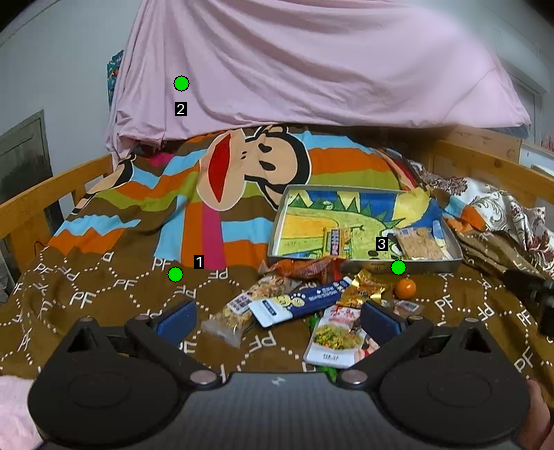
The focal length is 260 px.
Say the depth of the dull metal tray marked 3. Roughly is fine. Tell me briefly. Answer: Roughly 395 millimeters from the viewpoint.
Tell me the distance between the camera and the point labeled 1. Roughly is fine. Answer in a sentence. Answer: The point labeled 1 sits about 368 millimeters away.
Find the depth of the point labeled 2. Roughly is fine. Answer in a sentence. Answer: Its depth is about 769 millimeters.
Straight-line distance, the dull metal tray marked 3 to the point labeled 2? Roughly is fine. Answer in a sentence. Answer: I'd say 918 millimeters.
